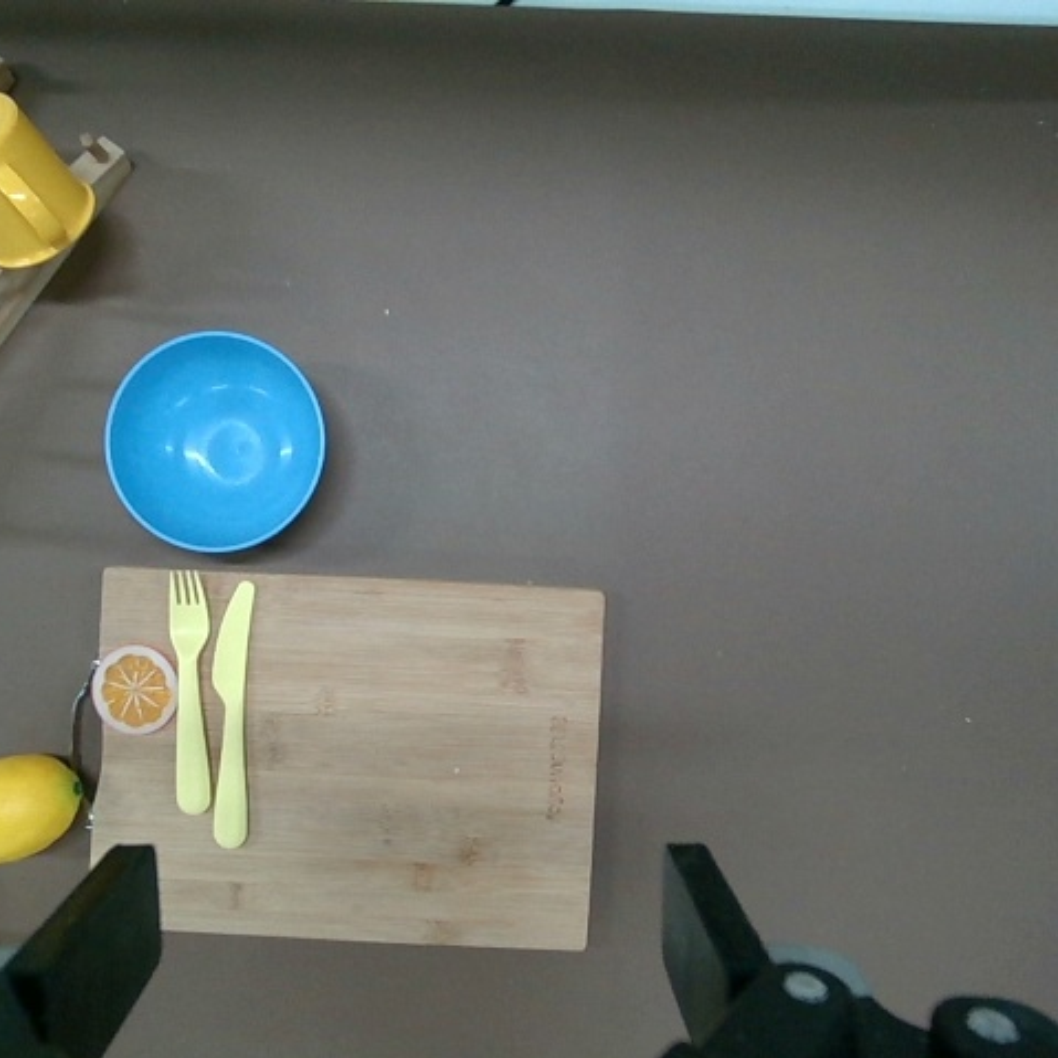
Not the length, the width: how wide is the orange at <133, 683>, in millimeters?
I'd say 53mm.
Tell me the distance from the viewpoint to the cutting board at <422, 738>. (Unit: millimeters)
It's about 560mm away.
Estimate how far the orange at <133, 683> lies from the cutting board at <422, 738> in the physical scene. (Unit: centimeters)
It's about 19.2cm.
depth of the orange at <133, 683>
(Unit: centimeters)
It's roughly 55.6cm from the lens.
